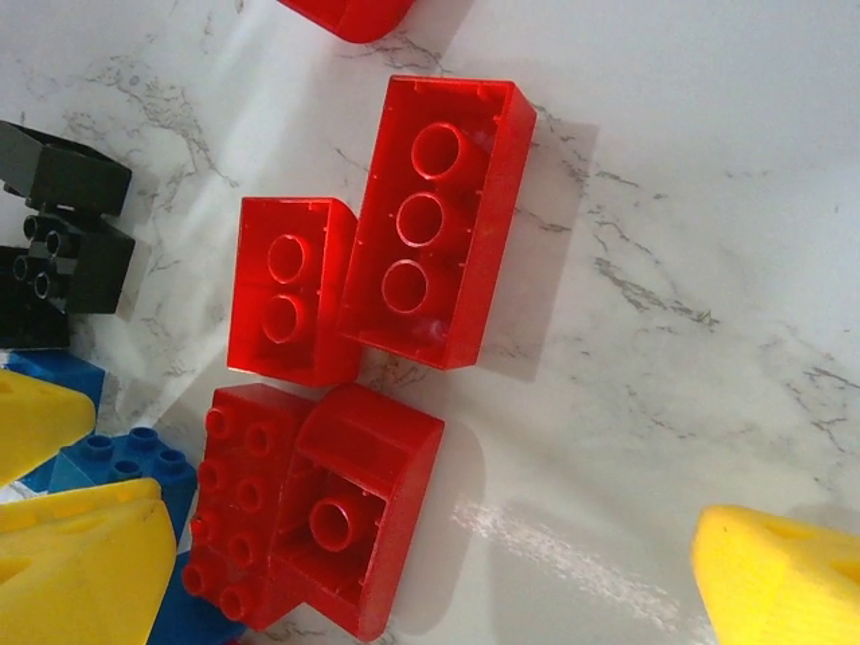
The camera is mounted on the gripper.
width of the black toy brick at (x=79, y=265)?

1.4 in

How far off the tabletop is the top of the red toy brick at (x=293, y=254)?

0.9 in

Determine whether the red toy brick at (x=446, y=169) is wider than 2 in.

no

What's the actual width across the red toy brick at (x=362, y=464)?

1.4 in

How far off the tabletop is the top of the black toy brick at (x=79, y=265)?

1.0 in

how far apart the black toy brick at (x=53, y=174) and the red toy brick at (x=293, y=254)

4.2 in

